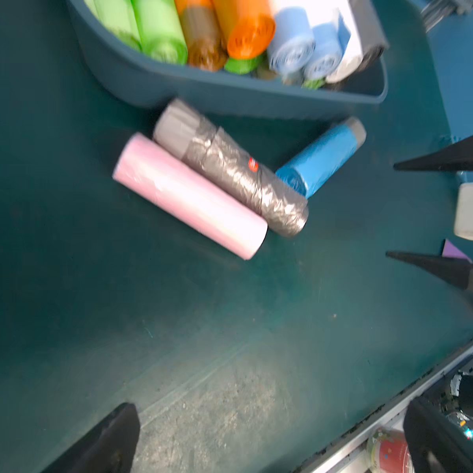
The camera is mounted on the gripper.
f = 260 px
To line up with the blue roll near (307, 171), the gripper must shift right.
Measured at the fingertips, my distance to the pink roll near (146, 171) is 17cm.
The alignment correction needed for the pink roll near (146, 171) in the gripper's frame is 9cm to the left and 5cm up.
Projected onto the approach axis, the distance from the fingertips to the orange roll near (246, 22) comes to 22cm.
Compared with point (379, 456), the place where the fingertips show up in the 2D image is higher.
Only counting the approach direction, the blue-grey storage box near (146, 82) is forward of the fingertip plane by 16cm.
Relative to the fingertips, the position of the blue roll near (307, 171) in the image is higher.
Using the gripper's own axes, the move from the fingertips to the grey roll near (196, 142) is 6cm to the left, 7cm up and 17cm forward.
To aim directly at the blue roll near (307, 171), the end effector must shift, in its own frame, up.
